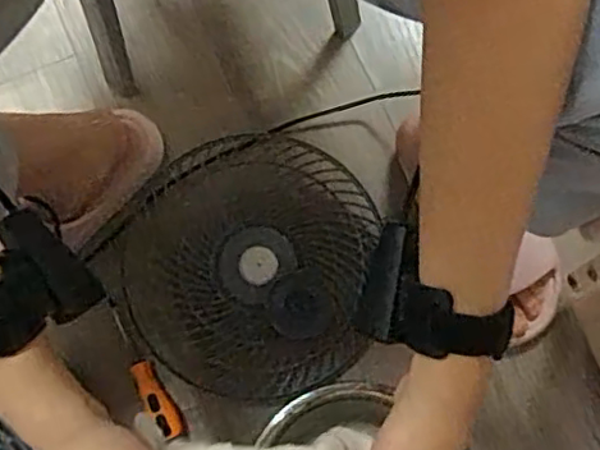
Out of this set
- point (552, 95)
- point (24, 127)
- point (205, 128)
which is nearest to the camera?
point (552, 95)

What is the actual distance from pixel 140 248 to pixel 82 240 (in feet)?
0.184

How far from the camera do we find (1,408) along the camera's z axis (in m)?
0.380

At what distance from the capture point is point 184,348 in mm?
720

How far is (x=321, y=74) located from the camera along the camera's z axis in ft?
2.649

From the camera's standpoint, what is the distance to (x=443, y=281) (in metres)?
0.359

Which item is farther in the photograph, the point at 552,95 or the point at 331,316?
the point at 331,316

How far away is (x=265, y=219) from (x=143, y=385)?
203 mm

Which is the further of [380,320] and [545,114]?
[380,320]

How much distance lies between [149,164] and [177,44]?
0.509ft

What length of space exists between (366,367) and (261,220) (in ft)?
0.601

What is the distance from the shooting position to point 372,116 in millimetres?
793

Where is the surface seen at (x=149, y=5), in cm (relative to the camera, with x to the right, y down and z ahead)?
(-17.3, -25.3, 84.3)

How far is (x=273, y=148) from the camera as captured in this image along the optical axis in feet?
2.480

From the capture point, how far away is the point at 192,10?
84.0 centimetres

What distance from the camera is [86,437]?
0.397m

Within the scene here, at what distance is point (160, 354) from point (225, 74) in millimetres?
321

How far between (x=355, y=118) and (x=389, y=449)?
47.1 cm

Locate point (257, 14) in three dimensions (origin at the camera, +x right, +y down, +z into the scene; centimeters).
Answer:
(-4.8, -24.2, 83.6)

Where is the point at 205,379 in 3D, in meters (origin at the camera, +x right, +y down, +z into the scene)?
(-0.093, 0.151, 0.716)

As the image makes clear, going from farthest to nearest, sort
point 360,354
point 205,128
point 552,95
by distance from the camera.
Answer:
point 205,128
point 360,354
point 552,95

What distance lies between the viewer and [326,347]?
72.9 centimetres
